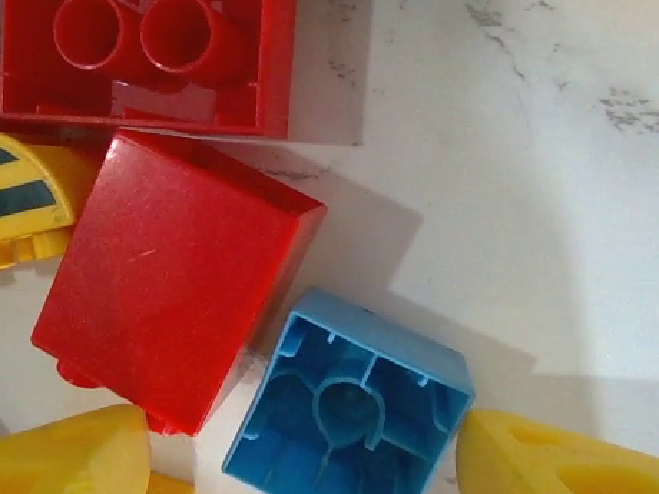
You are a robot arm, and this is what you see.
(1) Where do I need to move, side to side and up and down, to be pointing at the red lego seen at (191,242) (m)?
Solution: 0.017 metres to the left, 0.033 metres up
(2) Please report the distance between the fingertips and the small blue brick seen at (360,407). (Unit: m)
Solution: Approx. 0.014 metres
